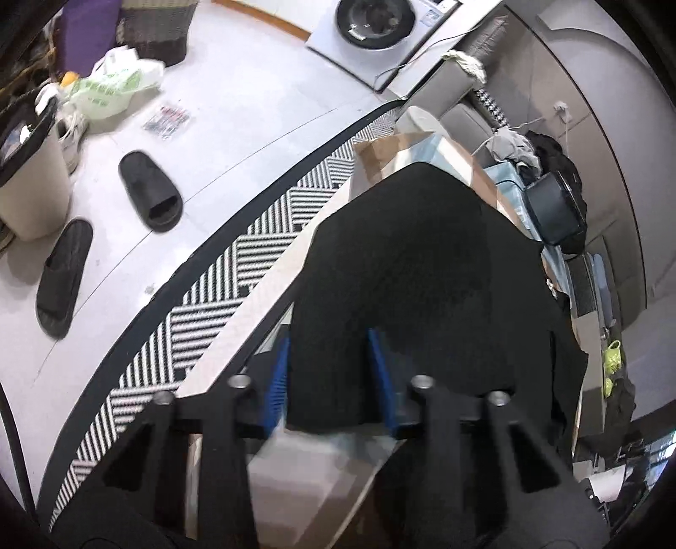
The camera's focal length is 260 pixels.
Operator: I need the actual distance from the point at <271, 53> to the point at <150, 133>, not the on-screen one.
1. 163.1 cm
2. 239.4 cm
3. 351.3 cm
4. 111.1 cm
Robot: 4
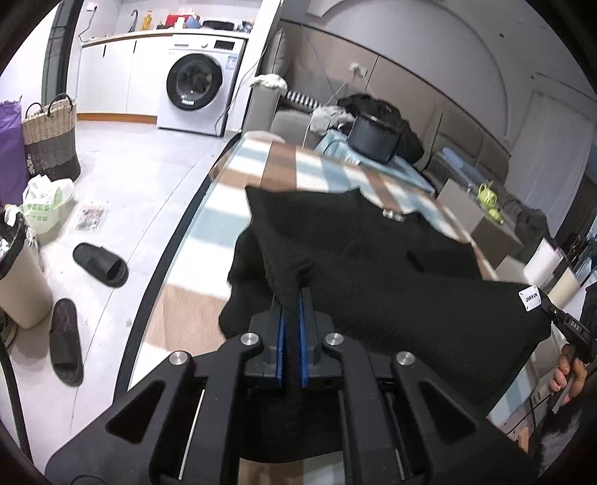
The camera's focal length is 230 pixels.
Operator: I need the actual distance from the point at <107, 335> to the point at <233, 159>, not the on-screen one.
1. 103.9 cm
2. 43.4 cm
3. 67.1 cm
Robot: 3
